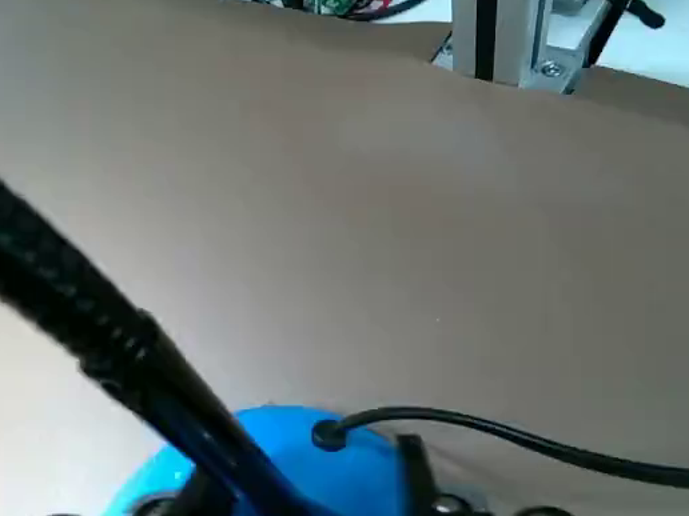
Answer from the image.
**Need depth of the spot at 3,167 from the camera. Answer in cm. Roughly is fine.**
32 centimeters

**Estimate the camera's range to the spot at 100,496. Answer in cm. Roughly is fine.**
19 centimeters

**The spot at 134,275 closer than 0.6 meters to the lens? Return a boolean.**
True

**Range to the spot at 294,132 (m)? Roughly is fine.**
0.29 meters

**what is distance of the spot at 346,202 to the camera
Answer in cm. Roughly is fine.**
26 centimeters

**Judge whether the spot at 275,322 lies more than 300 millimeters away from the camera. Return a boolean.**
False

